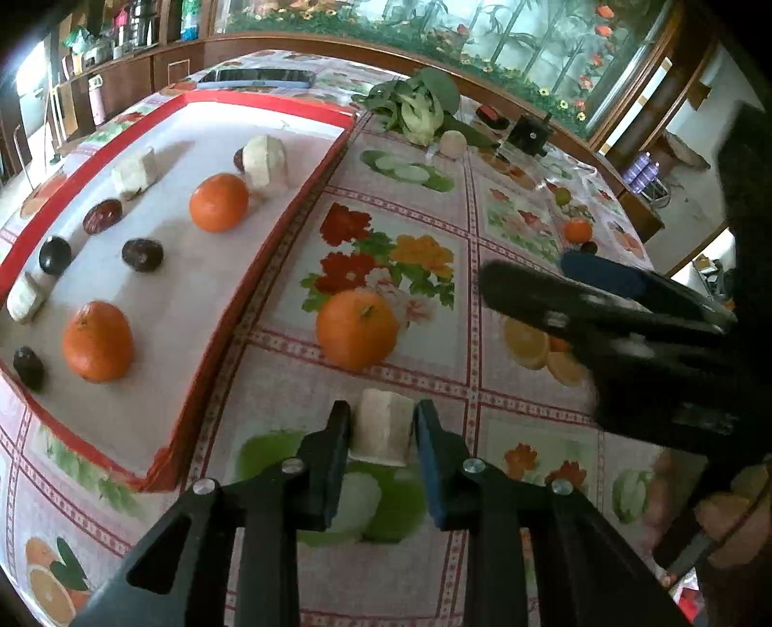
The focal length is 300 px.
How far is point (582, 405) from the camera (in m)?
0.169
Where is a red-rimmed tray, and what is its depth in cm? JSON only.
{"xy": [135, 425], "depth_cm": 9.1}
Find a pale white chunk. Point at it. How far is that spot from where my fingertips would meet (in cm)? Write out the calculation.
Where the fingertips would meet: pixel (381, 409), depth: about 13.1 cm
Pale white chunk: pixel (384, 414), depth: about 10.8 cm
Ahead = object depth - fingertip depth = 10.8 - 13.1 = -2.3 cm
Right of the fingertips: about 0.1 cm
Down from the fingertips: about -0.4 cm
Distance = sqrt(ahead^2 + right^2 + down^2) = sqrt((-2.3)^2 + 0.1^2 + (-0.4)^2) = 2.3 cm
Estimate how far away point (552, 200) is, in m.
0.309
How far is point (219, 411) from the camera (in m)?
0.110
